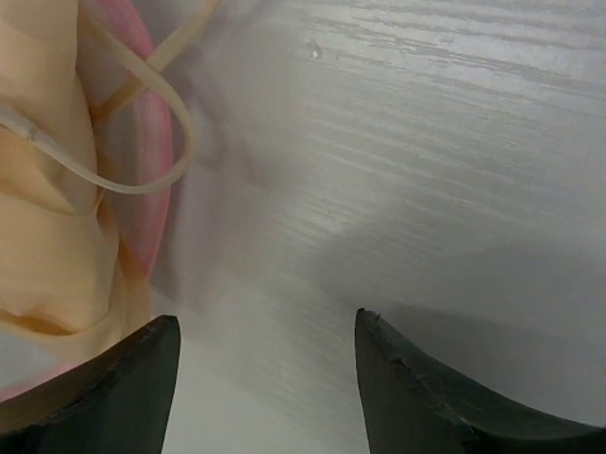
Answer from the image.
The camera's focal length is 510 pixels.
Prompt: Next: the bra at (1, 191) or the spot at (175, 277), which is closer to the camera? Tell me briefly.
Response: The bra at (1, 191) is closer to the camera.

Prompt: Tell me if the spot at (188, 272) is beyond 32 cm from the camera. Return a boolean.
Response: False

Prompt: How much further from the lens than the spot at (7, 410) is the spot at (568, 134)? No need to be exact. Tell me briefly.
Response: Roughly 4 cm.

